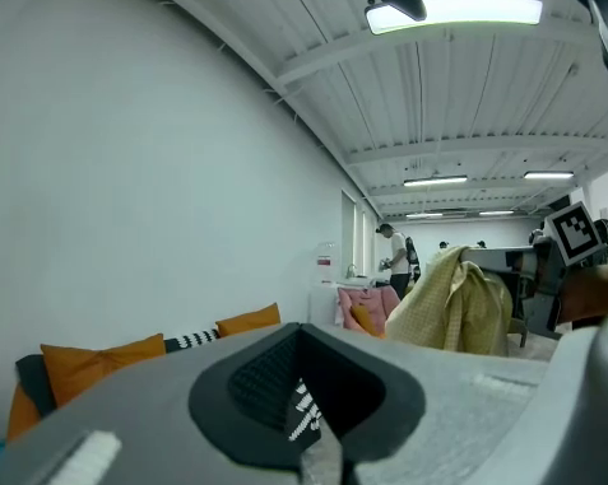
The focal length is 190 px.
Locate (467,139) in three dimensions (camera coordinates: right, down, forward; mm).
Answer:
(2402, -1464, 2101)

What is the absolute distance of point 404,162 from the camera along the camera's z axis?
3166 mm

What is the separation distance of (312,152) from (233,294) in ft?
6.695

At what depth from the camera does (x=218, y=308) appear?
45.27 inches

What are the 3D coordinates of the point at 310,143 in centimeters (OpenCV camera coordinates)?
(8.9, -131.7, 235.9)

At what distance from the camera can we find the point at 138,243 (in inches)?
29.30

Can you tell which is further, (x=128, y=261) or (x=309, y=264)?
(x=309, y=264)

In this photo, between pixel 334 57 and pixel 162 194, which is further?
pixel 334 57

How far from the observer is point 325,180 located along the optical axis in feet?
9.085

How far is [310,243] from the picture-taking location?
2.265 meters

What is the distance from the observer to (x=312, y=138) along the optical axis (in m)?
2.425

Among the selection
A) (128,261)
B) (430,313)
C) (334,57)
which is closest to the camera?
(430,313)

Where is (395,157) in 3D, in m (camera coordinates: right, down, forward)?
(1.428, -1.304, 2.657)

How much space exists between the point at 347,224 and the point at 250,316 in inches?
125.17

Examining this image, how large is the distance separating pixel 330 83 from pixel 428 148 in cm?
179.5

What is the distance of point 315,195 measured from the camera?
8.010 ft

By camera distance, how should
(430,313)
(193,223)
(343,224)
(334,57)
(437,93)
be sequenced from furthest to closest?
1. (343,224)
2. (437,93)
3. (334,57)
4. (193,223)
5. (430,313)

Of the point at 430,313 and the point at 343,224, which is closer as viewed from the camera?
the point at 430,313

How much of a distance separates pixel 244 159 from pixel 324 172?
161.3 centimetres

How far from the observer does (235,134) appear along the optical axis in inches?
49.90

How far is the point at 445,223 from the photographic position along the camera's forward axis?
4.918 metres

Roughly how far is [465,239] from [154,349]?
6.616m

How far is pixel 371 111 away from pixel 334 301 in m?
2.257
